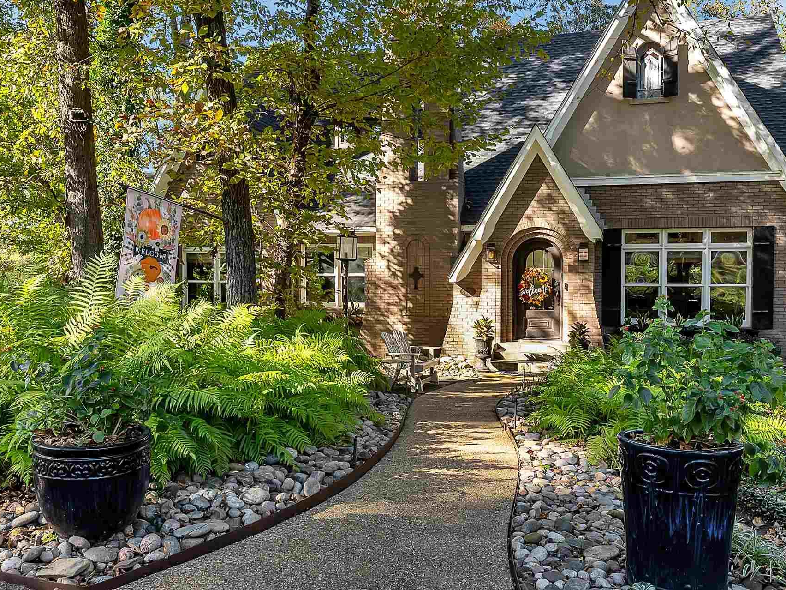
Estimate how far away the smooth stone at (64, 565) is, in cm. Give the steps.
Edge pixels: (37, 571), (92, 568)
True size ≈ 29.3 cm
Size in pixels = √((92 - 37)² + (571 - 568)²) = 55 px
Focal length ≈ 630 px
Distance from the camera = focal length × true size / size in pixels = 630 × 29.3 / 55 = 335.6 cm
